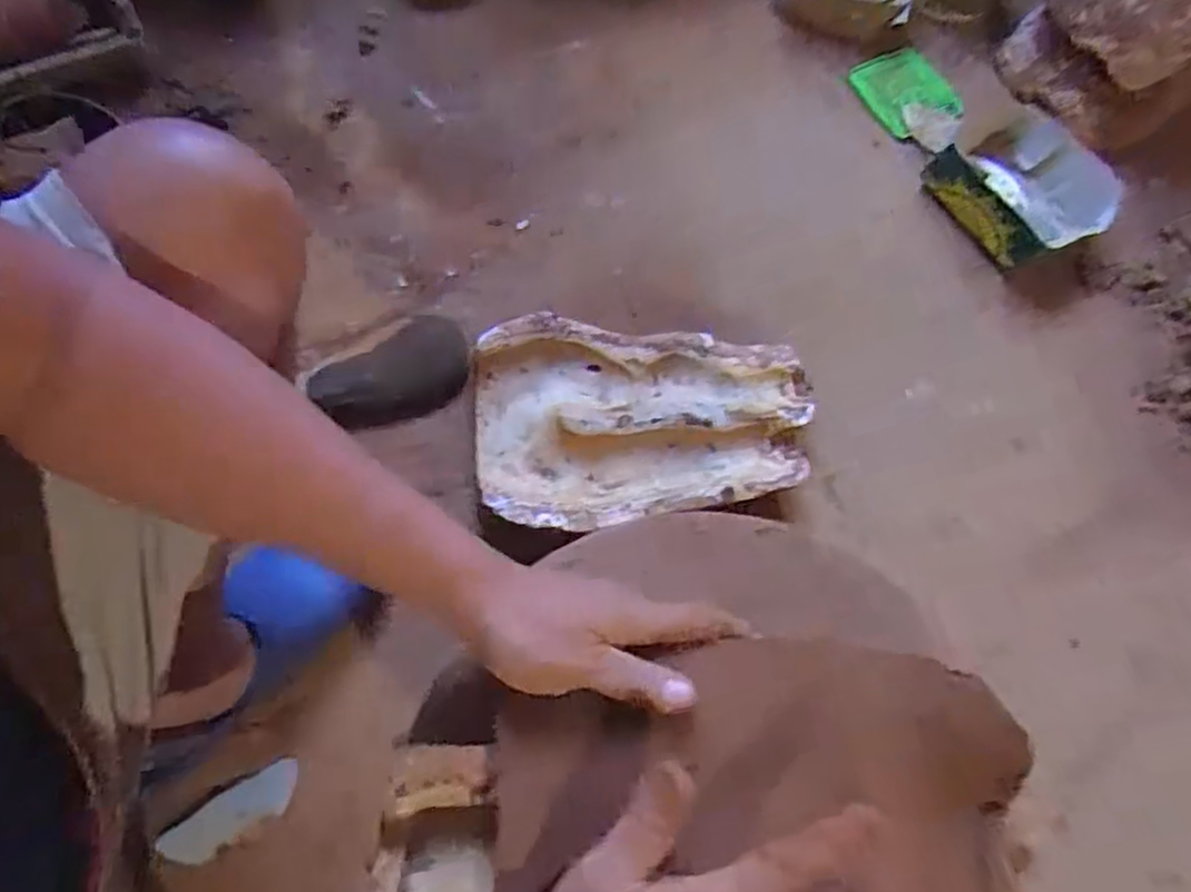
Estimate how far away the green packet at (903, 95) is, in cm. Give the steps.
Edge pixels: (859, 63), (912, 141)
True size ≈ 14.0 cm
Apparent size = √((912 - 859)² + (141 - 63)²) = 94 px
Focal length ≈ 760 px
Distance = focal length × true size / apparent size = 760 × 14.0 / 94 = 113.2 cm
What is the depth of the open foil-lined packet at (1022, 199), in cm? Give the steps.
Edge pixels: (954, 140), (1060, 251)
True size ≈ 20.6 cm
Apparent size = √((1060 - 954)² + (251 - 140)²) = 153 px
Distance = focal length × true size / apparent size = 760 × 20.6 / 153 = 102.3 cm
